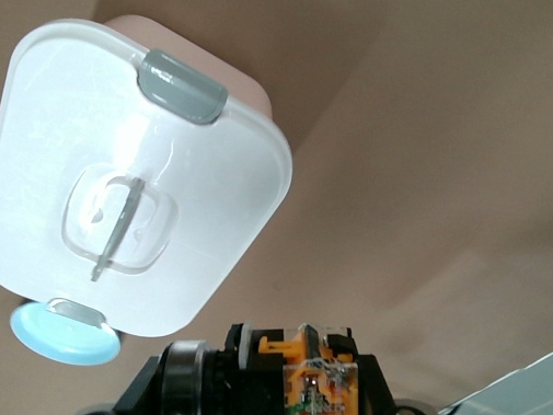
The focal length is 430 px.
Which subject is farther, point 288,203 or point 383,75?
point 288,203

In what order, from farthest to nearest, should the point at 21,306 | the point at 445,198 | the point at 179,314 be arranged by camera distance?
the point at 21,306
the point at 445,198
the point at 179,314

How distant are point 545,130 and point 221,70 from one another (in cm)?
38.4

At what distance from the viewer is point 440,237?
601 mm

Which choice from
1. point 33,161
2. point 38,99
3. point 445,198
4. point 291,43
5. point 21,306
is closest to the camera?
point 38,99

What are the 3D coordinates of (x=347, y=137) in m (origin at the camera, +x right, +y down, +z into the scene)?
(0.086, -0.085, 0.513)

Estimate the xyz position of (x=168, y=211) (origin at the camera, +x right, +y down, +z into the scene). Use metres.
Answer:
(-0.101, 0.004, 0.398)

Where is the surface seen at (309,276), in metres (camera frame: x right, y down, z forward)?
(0.052, 0.109, 0.664)

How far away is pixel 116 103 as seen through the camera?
332 millimetres

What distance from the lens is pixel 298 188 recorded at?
56.2 cm

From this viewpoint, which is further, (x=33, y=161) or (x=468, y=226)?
(x=468, y=226)

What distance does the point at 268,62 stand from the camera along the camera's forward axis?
1.521 feet

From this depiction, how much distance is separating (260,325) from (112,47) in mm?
551

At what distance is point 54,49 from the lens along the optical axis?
0.308 metres

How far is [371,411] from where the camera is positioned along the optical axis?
0.118 metres

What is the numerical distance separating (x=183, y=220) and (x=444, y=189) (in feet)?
1.129

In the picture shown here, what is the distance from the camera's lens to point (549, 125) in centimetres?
48.8

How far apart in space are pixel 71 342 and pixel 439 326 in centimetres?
67.2

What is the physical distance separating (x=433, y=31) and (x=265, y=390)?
1.380 feet

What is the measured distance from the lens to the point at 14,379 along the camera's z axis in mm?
899

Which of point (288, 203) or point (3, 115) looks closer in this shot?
point (3, 115)

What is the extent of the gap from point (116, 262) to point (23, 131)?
0.511 ft

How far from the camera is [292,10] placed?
0.430 metres
